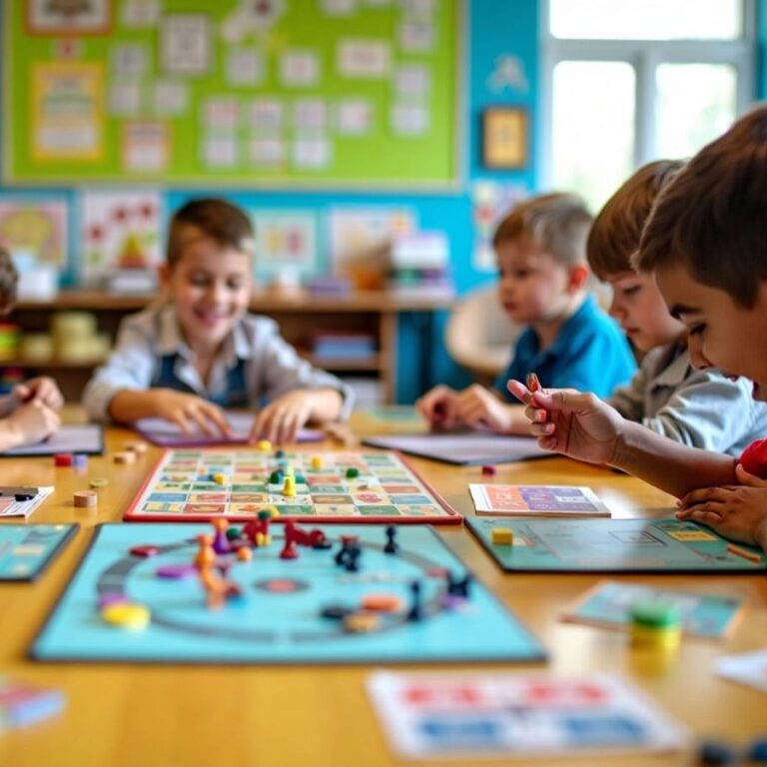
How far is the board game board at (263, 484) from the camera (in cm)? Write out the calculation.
Opposite edges: (125, 512), (460, 516)
Real span across the view: about 38.6 cm
Apparent span = sqrt((460 - 125)^2 + (516 - 512)^2) = 335 px
Focal length: about 1050 px
Depth = focal length * real span / apparent span = 1050 * 38.6 / 335 = 121.0 cm
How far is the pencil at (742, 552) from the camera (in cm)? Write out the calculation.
Opposite edges: (727, 546), (761, 560)
Real span across the view: about 3.3 cm
Apparent span = sqrt((761 - 727)^2 + (560 - 546)^2) = 37 px
Depth = focal length * real span / apparent span = 1050 * 3.3 / 37 = 93.6 cm
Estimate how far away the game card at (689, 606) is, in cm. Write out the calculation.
Opposite edges: (575, 602), (738, 619)
Real span across the view: about 12.1 cm
Apparent span = sqrt((738 - 575)^2 + (619 - 602)^2) = 164 px
Depth = focal length * real span / apparent span = 1050 * 12.1 / 164 = 77.5 cm
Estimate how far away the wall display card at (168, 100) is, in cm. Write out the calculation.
Opposite edges: (169, 80), (169, 117)
Real span across the view: about 15.3 cm
Apparent span = 117 - 80 = 37 px
Depth = focal length * real span / apparent span = 1050 * 15.3 / 37 = 434.2 cm
